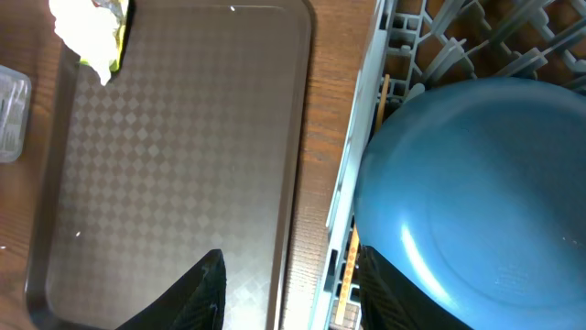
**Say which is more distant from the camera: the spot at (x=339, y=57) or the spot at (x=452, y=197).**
spot at (x=339, y=57)

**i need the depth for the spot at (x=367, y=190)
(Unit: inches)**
8.6

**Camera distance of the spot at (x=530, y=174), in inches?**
7.3

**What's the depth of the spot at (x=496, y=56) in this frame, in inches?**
11.1

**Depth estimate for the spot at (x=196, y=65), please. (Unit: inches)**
13.4

